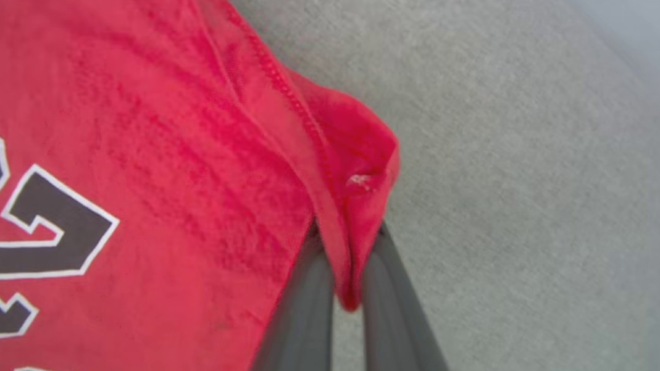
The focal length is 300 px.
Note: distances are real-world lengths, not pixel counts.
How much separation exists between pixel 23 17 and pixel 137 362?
0.16 meters

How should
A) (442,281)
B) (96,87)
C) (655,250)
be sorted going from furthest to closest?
(655,250) → (442,281) → (96,87)

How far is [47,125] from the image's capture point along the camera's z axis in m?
0.13

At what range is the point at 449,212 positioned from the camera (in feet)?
0.52

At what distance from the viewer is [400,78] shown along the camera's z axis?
0.15 meters

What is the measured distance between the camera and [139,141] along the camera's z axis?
0.13 m

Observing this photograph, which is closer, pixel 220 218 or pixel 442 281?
pixel 220 218

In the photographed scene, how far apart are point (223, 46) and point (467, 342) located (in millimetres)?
201

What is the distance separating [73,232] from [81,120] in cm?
5.0

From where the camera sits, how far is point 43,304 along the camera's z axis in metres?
0.14

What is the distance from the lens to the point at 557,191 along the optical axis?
16.8cm

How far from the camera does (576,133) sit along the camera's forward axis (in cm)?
16.6

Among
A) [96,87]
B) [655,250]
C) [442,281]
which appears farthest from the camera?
[655,250]

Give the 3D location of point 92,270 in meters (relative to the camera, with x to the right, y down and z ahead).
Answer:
(-0.108, 0.039, 0.140)

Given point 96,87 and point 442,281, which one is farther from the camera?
point 442,281

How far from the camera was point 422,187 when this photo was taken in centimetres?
15.5

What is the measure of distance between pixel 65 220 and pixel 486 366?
0.773ft

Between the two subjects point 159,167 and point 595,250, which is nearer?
point 159,167

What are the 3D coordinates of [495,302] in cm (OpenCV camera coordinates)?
(9.6, 6.8, 17.1)

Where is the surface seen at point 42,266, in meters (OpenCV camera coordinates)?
(-0.130, 0.037, 0.137)

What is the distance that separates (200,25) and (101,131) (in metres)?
0.06

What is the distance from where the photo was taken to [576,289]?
0.18 m

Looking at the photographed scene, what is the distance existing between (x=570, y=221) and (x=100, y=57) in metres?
0.26
